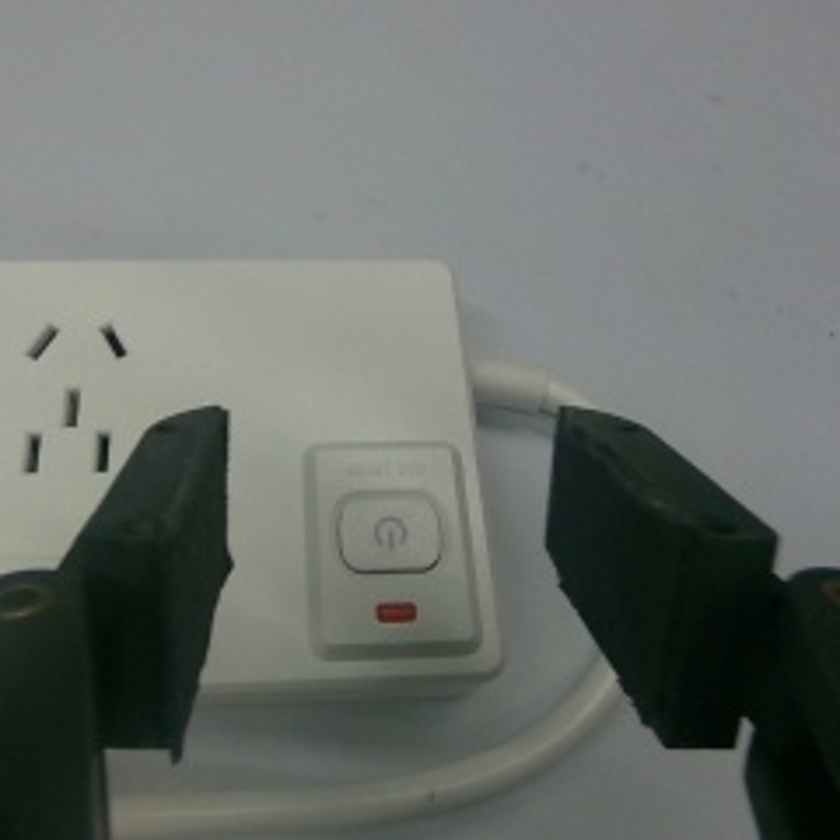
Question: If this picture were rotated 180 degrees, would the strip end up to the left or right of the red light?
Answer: right

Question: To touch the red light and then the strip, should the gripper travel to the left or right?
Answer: left

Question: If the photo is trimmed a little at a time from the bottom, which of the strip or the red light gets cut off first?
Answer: the red light

